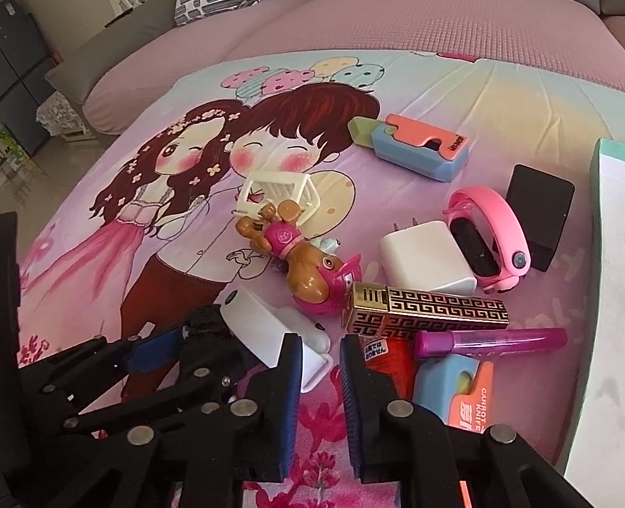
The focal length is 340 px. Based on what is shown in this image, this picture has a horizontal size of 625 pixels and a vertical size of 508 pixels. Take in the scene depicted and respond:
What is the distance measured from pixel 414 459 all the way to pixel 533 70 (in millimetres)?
391

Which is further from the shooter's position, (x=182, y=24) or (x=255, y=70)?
(x=182, y=24)

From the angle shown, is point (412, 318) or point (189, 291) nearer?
point (412, 318)

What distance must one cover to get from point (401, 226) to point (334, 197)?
0.181ft

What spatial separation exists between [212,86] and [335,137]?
0.828 feet

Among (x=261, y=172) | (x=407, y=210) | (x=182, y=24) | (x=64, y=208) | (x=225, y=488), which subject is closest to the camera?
(x=225, y=488)

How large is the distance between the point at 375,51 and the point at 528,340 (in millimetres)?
382

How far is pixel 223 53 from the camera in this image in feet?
2.025

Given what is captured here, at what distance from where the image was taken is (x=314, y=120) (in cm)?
29.4

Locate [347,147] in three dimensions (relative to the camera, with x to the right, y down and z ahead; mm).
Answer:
(28, -86, 264)

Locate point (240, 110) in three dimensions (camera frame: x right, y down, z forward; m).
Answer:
(-0.079, -0.157, 0.341)

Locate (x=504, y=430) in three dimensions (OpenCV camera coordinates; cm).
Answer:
(4.6, 4.3, 6.4)

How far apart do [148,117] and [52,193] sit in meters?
2.587

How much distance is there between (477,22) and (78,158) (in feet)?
9.230

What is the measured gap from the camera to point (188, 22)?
936mm

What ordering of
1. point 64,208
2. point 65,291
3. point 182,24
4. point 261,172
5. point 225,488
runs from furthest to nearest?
point 182,24, point 64,208, point 65,291, point 261,172, point 225,488

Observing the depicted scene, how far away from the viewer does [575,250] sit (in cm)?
16.1

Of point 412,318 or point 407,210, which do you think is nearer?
point 412,318

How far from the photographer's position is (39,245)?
0.337 metres

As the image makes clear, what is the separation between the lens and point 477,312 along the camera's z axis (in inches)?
5.63

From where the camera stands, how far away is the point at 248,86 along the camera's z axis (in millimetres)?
378

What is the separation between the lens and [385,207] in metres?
0.221

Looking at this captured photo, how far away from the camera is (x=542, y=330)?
13.1 cm
